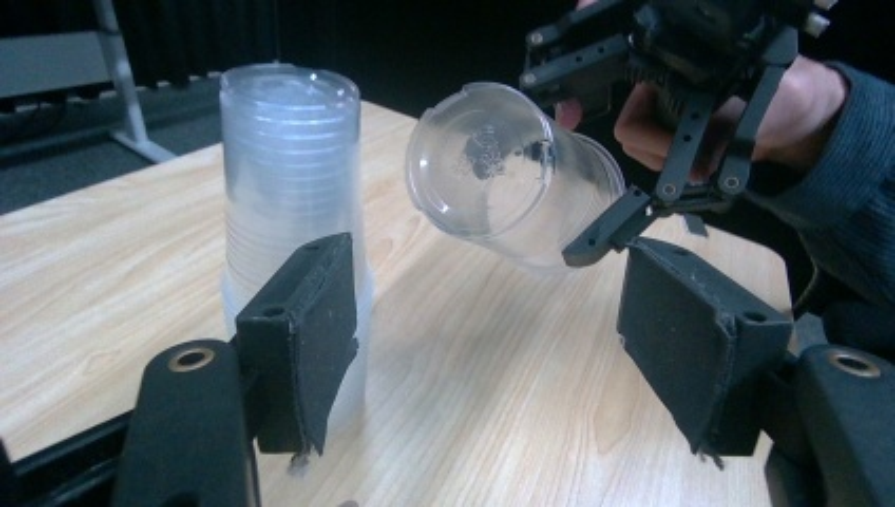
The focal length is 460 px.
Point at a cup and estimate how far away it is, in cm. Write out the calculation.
Position in the image: (513, 182)
Edges: (466, 240), (546, 116)
Size in pixels = √((546 − 466)² + (240 − 116)²) = 148 px
Actual size ≈ 4.5 cm
Depth = focal length × actual size ÷ size in pixels = 460 × 4.5 ÷ 148 = 14.0 cm
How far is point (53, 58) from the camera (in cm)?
134.2
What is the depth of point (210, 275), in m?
0.346
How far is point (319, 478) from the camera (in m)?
0.238
